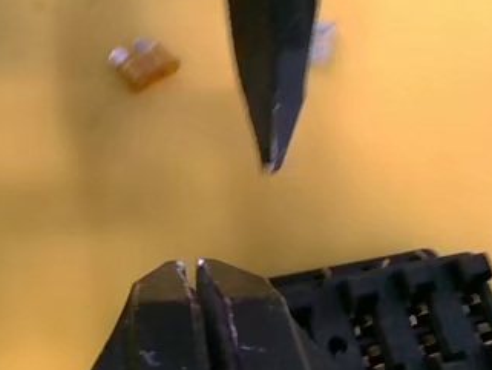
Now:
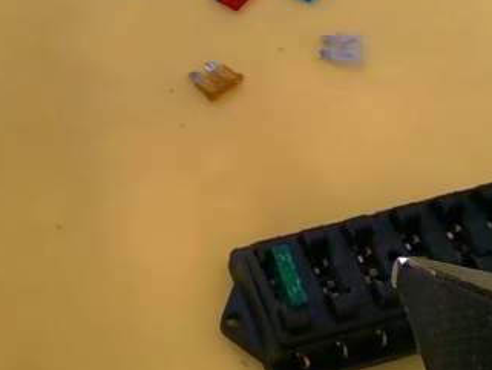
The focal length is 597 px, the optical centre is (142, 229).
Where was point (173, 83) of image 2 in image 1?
[88, 64]
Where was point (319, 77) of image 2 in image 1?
hidden
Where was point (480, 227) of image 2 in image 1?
[454, 317]
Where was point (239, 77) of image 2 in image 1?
[174, 64]
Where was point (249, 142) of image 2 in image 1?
[175, 152]
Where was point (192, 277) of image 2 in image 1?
[76, 333]
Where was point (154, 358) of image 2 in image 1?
out of view
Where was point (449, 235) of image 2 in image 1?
[412, 320]
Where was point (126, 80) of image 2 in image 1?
[29, 53]
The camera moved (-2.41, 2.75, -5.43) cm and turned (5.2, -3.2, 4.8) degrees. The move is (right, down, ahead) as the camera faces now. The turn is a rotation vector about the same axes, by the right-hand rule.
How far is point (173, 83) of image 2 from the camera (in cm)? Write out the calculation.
Match in image 1: (88, 64)
Lens distortion: small
Corrected for the turn = (88, 64) rotated by (-5.2, 3.2, -4.8) degrees = (111, 125)
Disparity in x = 111 − 173 = -62 px
Pixels from centre = 111 − 142 = -31 px
Depth = (focal length × move right − pixels from centre × move ahead) ÷ disparity = (597 × (-2.41) − (-31) × (-5.43)) ÷ (-62) = (-1438.77 − 168.33) ÷ (-62) = -1607.1 ÷ (-62) = 25.9 cm
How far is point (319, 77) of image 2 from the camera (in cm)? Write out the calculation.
Match in image 1: hidden, so can't triangulate
Depth ≈ 26.0 cm
